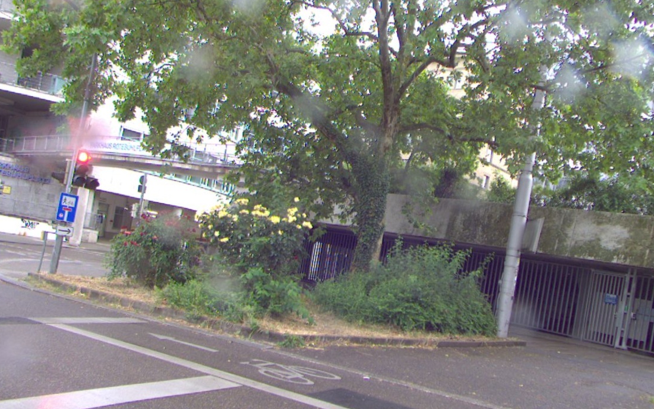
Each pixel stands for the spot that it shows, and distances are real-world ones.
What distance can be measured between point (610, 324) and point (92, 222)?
34.4 meters

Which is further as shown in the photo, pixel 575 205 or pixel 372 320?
pixel 575 205

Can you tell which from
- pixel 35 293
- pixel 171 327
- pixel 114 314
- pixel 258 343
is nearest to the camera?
pixel 258 343

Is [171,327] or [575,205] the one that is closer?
[171,327]

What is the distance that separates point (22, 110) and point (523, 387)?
45509 mm

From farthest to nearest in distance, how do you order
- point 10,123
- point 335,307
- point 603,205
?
point 10,123
point 603,205
point 335,307

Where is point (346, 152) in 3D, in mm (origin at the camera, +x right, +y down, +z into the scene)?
(567, -1369, 16535)

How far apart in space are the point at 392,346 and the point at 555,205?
11.0 metres

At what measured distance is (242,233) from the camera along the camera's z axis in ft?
37.1

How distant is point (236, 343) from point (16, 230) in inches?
1311

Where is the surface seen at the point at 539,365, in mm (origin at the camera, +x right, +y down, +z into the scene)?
(4276, 3115, 11301)

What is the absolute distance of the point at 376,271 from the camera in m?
14.2

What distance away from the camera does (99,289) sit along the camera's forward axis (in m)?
13.0

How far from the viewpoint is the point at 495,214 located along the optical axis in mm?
20549

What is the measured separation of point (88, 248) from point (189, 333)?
29955 millimetres

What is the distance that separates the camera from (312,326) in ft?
37.4

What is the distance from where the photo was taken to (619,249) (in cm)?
1734

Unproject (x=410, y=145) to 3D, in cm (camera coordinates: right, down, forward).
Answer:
(292, -192, 2026)

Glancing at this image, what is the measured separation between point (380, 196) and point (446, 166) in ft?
27.1

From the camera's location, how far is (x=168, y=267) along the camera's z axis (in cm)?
1352

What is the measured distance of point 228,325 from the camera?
400 inches

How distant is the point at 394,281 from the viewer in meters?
14.3

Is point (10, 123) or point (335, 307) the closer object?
point (335, 307)
